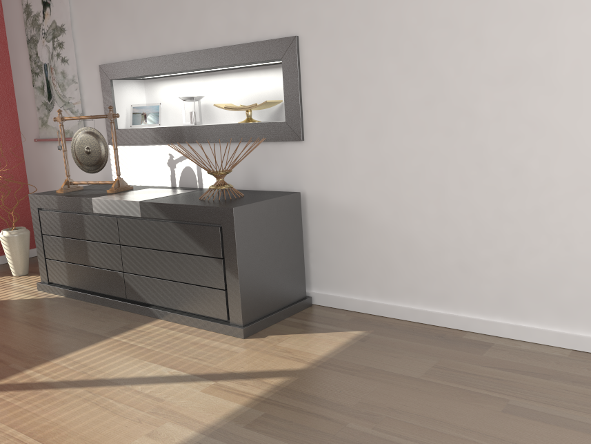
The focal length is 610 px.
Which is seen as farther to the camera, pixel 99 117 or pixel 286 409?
pixel 99 117

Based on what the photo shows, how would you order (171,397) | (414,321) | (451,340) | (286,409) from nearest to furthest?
(286,409) < (171,397) < (451,340) < (414,321)

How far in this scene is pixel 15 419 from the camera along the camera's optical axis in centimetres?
216

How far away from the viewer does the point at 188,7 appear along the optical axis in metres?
3.43

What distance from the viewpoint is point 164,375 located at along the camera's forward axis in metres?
2.45

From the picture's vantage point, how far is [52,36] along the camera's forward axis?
13.9 ft

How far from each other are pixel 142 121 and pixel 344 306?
1.86 metres

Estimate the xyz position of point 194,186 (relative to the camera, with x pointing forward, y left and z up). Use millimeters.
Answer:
(3660, 600, 214)

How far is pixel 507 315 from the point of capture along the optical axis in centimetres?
262

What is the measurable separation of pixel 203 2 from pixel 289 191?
1.14 metres

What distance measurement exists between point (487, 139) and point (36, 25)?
331 centimetres

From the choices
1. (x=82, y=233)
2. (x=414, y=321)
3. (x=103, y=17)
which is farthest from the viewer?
(x=103, y=17)

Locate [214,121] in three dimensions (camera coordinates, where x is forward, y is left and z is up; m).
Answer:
(3.81, 0.50, 0.62)

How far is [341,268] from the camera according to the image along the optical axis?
10.2 ft

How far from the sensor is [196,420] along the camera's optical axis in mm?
2070

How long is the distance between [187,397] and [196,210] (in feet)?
3.06

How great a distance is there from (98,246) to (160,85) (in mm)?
1237

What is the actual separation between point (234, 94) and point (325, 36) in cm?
91

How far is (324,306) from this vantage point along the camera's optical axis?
3189 millimetres

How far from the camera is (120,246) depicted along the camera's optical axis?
3.28 meters

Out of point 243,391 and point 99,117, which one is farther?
point 99,117

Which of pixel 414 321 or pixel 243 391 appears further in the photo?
pixel 414 321

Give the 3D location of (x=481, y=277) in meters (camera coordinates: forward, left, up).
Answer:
(2.66, -0.81, -0.24)
